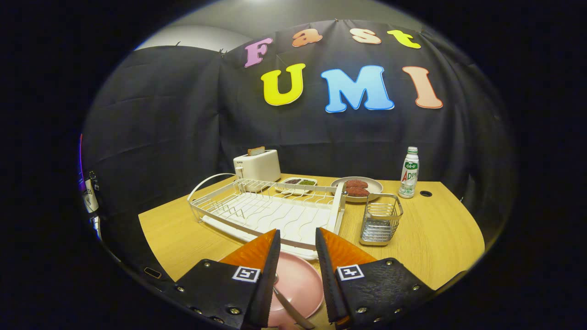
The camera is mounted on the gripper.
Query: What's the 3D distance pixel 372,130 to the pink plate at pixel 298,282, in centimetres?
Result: 70.4
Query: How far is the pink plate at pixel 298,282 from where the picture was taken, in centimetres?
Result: 17.0
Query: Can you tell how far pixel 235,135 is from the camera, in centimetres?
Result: 96.3
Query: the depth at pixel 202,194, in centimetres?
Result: 59.1
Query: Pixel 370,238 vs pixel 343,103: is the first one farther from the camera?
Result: no
